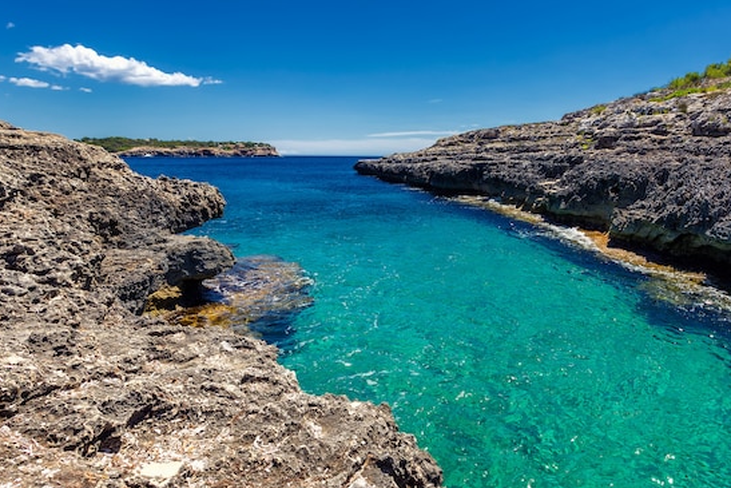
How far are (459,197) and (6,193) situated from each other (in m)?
57.0

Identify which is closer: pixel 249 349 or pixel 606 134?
pixel 249 349

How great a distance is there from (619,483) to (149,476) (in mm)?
9431

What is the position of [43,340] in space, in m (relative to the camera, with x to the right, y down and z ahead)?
(-4.99, 1.49, 6.57)

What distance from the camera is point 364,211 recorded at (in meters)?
50.9

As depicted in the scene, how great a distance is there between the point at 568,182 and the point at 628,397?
2985 cm

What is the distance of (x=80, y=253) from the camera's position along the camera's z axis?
1083cm

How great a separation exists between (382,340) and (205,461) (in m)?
11.3

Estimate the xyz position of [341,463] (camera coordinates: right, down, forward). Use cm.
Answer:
(-30, 270, 530)

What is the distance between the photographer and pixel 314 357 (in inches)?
580

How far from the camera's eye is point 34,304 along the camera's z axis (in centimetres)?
762

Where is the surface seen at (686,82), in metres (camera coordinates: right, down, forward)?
(50.62, -25.53, 68.83)

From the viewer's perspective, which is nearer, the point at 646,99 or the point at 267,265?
the point at 267,265

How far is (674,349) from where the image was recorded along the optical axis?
15158 mm

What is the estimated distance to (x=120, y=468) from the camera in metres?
4.91

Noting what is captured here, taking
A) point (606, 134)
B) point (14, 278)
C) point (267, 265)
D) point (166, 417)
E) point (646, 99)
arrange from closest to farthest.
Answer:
point (166, 417), point (14, 278), point (267, 265), point (606, 134), point (646, 99)

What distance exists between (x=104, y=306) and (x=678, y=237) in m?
27.7

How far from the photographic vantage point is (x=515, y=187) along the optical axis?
164ft

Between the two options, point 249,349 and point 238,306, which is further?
point 238,306

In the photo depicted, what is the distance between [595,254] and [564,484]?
21.4m

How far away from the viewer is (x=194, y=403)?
6083 millimetres

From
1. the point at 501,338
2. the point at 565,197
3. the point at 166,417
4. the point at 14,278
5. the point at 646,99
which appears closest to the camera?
the point at 166,417

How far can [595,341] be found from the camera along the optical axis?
15804 millimetres
